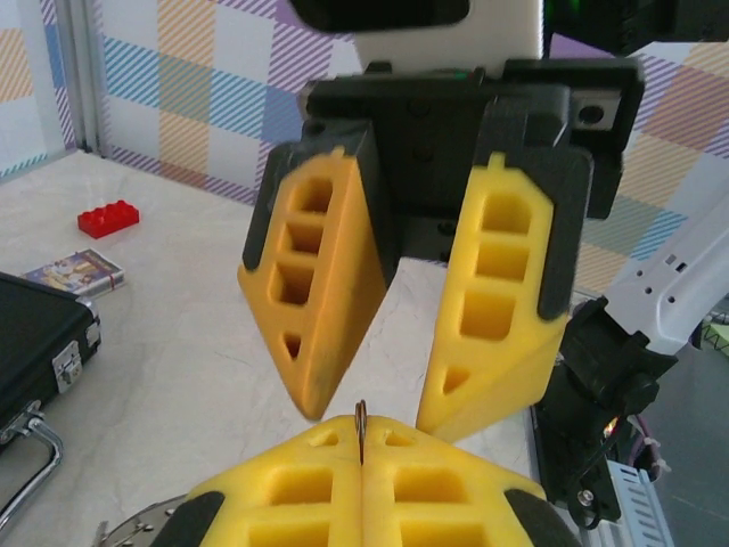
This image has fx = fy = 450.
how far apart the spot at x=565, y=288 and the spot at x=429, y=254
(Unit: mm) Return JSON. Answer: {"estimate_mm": 71}
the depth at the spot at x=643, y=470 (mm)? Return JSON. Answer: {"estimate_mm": 460}
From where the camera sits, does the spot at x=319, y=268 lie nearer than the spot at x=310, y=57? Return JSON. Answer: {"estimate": true}
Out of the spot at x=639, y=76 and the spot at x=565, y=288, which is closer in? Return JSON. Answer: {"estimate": "spot at x=565, y=288"}
